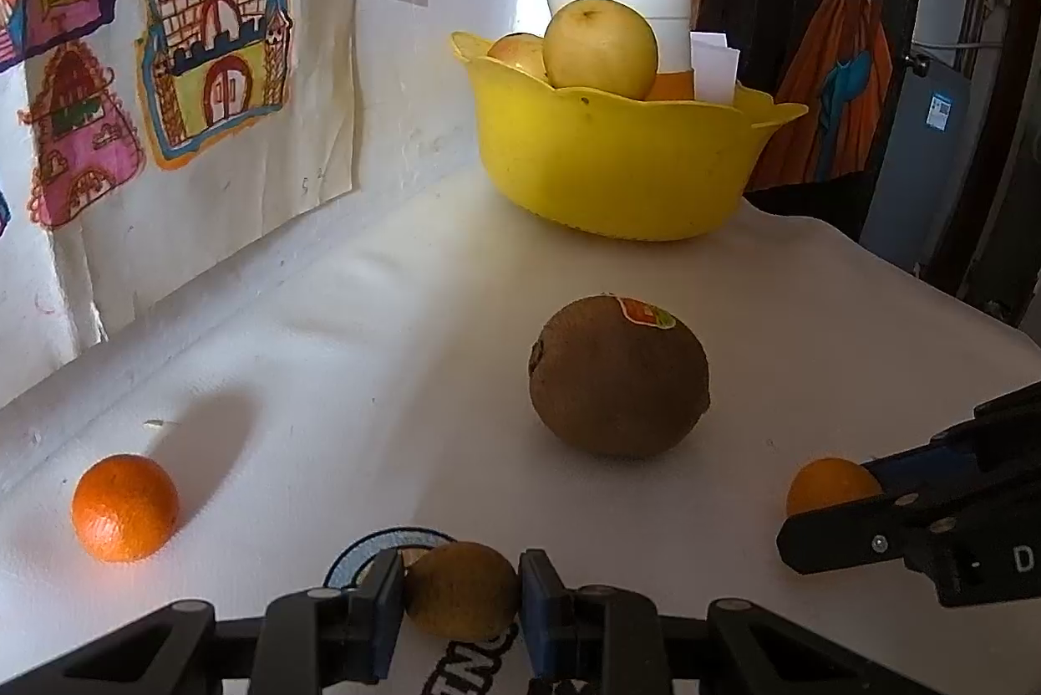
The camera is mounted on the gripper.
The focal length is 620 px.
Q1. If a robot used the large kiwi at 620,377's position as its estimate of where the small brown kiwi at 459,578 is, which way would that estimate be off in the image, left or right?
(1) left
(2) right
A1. 2

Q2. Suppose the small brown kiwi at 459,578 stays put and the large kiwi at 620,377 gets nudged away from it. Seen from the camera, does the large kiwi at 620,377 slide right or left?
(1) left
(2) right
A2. 2

